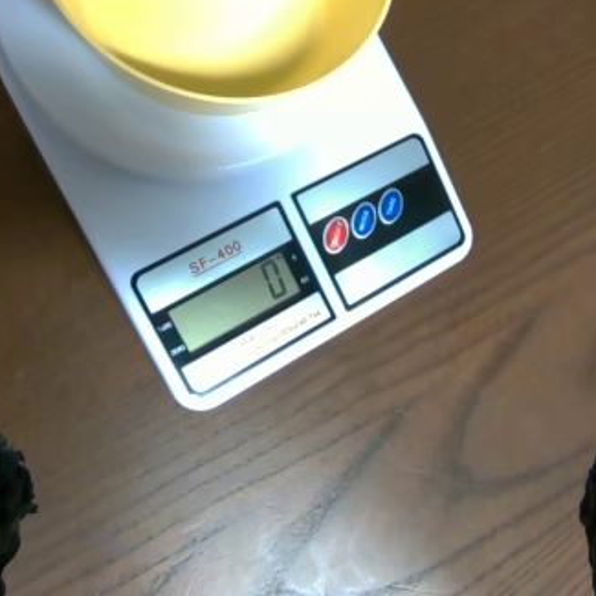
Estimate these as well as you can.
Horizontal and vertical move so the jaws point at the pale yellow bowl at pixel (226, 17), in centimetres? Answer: 3.2 to the left / 5.8 up
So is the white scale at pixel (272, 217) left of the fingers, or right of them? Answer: left
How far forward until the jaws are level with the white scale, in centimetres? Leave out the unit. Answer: 15.7
